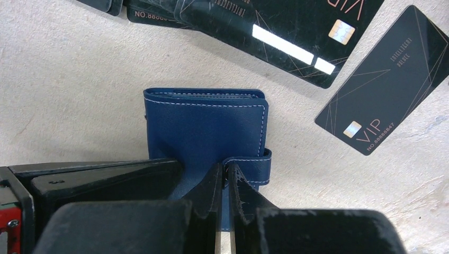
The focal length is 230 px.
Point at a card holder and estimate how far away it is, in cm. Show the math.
Position in the image: (206, 123)
Edges: (148, 144), (264, 138)
Span in pixels = sqrt((264 - 148)**2 + (144 - 138)**2) = 116 px
Real span ~ 7.6 cm
Distance = focal length * real span / span in pixels = 230 * 7.6 / 116 = 15.1 cm
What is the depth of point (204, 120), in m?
0.143
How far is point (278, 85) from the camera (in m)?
0.147
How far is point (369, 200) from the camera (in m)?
0.188
